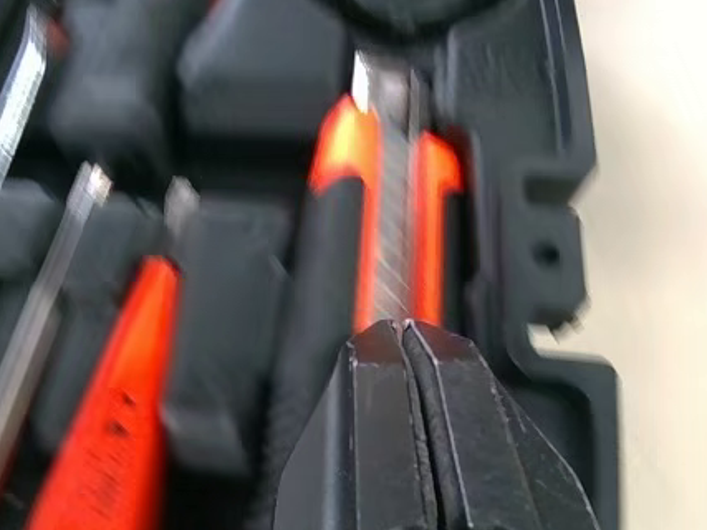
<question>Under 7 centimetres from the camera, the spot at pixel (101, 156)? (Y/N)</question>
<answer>N</answer>
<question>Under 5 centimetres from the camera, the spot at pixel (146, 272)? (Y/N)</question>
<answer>N</answer>
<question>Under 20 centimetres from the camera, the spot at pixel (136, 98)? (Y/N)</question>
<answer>Y</answer>
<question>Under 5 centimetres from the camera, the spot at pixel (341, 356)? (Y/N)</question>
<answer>N</answer>
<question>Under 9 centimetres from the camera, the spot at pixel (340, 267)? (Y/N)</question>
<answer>N</answer>
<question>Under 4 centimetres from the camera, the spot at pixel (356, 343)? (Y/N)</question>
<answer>N</answer>
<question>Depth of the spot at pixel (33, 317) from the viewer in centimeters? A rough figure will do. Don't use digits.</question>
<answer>Twelve centimetres</answer>
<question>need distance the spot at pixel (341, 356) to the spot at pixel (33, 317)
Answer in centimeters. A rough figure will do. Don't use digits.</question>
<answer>Seven centimetres</answer>
